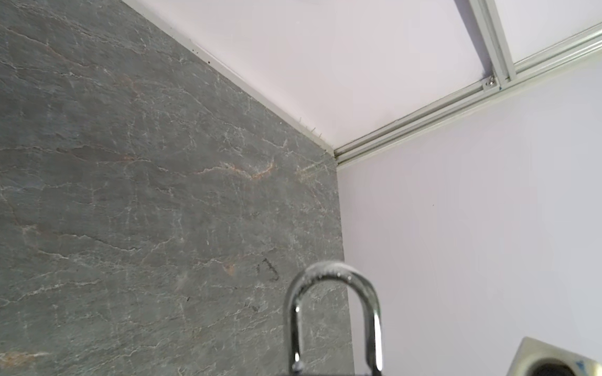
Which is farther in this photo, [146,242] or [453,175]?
[453,175]

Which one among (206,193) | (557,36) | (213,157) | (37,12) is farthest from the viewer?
(557,36)

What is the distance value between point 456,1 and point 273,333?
55.4 cm

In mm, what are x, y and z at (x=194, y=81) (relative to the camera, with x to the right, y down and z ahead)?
(-157, -148, 553)

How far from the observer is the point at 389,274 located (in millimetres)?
707

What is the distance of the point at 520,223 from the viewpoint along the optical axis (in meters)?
0.598

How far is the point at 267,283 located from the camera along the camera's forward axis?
0.540 m

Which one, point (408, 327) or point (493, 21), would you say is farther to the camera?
point (408, 327)

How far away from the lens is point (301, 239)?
2.099 ft

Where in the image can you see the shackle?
(334, 283)

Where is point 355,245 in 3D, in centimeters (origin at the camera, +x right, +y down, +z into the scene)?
(12.2, 11.8, 76.4)

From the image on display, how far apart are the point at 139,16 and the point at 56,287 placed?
1.145 ft

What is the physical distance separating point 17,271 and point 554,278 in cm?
70.1

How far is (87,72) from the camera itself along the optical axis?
42.4cm

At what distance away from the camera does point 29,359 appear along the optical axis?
30.0 cm

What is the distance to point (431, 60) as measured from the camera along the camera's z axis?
0.659 meters

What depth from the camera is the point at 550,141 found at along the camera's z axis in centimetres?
60.7

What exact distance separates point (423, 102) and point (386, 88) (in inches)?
4.08
